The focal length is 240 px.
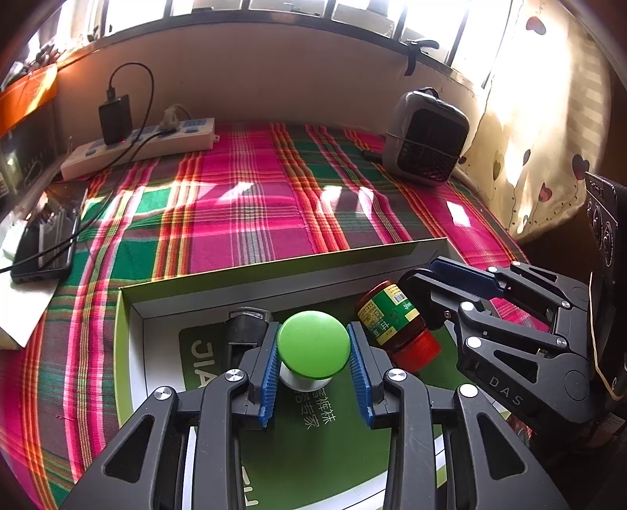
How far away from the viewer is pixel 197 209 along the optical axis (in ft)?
0.644

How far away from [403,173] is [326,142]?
13.4cm

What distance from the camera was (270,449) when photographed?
9.9 cm

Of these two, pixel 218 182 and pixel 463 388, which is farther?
pixel 218 182

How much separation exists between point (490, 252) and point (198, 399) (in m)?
0.348

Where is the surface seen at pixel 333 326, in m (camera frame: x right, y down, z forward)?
(0.009, 0.028, 0.109)

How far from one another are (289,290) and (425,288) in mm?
89

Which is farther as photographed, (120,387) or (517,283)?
(517,283)

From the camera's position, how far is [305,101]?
368 millimetres

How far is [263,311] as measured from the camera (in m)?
0.129

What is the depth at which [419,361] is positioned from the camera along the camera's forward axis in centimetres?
12.8

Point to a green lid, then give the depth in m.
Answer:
[314,343], 0.102 m

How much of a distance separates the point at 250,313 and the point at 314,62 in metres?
0.425

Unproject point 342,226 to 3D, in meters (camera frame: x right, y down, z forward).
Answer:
(0.028, -0.038, 0.223)

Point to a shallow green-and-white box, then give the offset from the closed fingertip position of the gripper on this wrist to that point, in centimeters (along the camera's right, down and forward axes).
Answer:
(274,271), offset (-2.2, -3.2, 0.8)

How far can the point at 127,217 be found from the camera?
0.583 feet

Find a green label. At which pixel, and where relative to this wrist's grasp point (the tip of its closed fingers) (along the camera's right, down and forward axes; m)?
(392, 318), offset (0.046, -0.005, 0.001)

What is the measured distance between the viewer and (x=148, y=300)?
117mm

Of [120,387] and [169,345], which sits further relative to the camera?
[169,345]

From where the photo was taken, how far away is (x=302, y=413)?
0.115 meters
